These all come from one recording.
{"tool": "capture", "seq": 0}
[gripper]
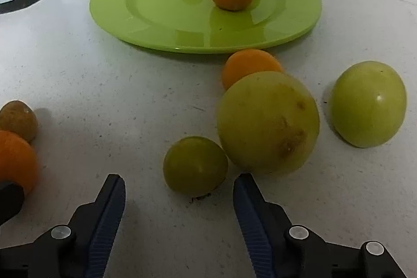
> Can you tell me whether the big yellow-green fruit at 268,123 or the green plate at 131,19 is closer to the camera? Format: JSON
{"result": "big yellow-green fruit"}
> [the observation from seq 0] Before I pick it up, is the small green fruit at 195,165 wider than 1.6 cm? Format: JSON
{"result": true}
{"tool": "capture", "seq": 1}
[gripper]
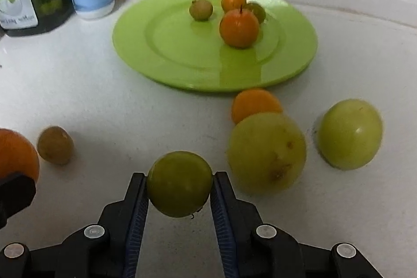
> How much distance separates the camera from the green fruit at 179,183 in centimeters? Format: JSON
{"result_cm": 10.7}
